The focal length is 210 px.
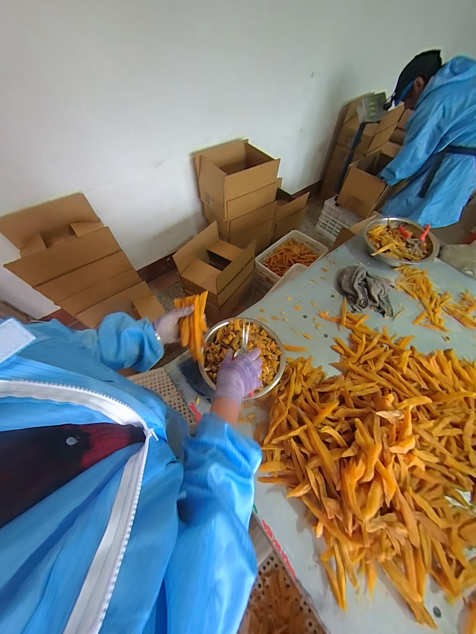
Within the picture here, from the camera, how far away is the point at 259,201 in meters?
1.454

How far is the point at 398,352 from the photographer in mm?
681

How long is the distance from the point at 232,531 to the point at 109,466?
171 mm

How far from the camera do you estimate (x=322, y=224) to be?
7.453ft

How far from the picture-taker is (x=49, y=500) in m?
0.155

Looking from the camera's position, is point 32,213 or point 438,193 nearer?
point 32,213

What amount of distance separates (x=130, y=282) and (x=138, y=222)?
0.670 m

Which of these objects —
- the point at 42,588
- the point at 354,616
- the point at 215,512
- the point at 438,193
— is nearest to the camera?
the point at 42,588

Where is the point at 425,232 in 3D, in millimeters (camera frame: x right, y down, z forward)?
(842, -379, 934)

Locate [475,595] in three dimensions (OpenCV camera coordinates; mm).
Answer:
(501, 586, 437)

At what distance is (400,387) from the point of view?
60.8cm

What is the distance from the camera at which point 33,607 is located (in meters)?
0.107

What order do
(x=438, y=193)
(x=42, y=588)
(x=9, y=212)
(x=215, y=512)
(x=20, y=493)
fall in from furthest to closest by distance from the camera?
(x=438, y=193) > (x=9, y=212) > (x=215, y=512) > (x=20, y=493) > (x=42, y=588)

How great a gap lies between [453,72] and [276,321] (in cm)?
183.0

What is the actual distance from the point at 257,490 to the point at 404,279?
97.1 cm

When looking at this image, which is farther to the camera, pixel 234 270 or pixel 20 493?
pixel 234 270

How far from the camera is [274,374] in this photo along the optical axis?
0.620m

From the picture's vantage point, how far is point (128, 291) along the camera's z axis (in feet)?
4.330

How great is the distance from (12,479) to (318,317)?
0.809m

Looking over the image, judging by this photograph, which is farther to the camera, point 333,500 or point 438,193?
point 438,193

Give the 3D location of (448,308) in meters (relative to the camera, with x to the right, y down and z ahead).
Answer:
(0.824, -0.033, 0.813)

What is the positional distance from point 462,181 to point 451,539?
1.788m

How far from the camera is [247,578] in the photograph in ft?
0.774
